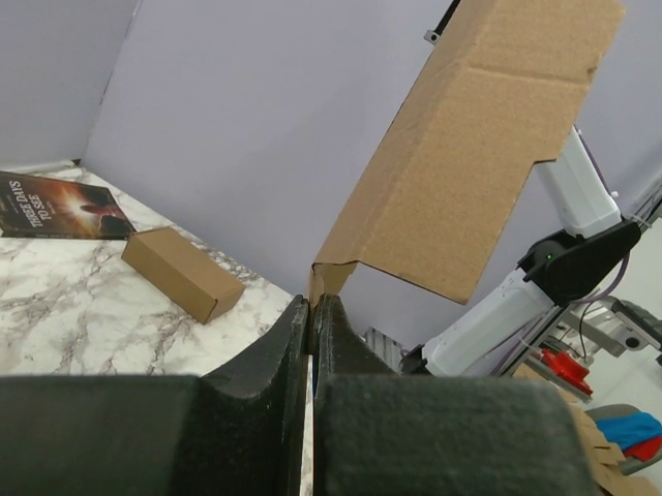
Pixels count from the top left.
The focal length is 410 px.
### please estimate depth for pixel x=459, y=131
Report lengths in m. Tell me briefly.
Around 0.105 meters.

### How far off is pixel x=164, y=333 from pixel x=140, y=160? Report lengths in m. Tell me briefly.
Just about 0.468 meters.

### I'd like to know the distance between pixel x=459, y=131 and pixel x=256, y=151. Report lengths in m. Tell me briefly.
Straight line: 0.785 meters.

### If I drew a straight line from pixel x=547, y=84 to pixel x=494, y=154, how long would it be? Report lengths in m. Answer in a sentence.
I get 0.025 meters.

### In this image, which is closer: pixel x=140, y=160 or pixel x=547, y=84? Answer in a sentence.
It's pixel x=547, y=84.

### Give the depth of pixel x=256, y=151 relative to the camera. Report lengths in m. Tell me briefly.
About 0.843 meters from the camera.

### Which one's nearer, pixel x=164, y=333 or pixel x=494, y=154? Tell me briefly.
Looks like pixel x=494, y=154.

